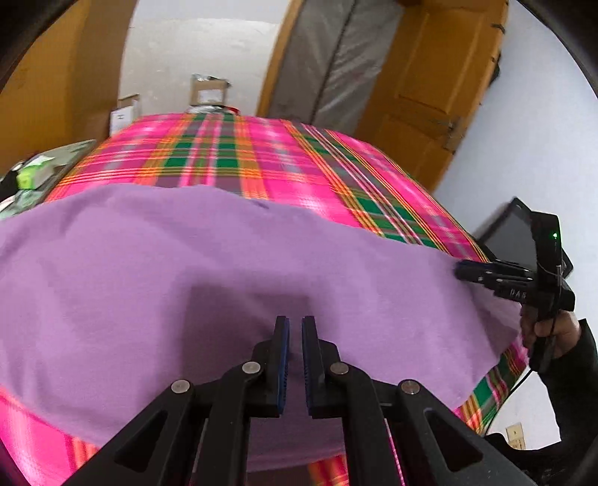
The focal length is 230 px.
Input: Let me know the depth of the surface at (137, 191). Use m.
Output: 0.151 metres
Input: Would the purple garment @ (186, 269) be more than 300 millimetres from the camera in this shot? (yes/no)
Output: no
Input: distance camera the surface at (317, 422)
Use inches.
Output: 4.0 inches
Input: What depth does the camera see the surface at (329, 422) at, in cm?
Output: 10.4 centimetres
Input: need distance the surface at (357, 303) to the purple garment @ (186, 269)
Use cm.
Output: 12.4 centimetres
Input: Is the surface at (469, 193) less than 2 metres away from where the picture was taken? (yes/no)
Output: yes
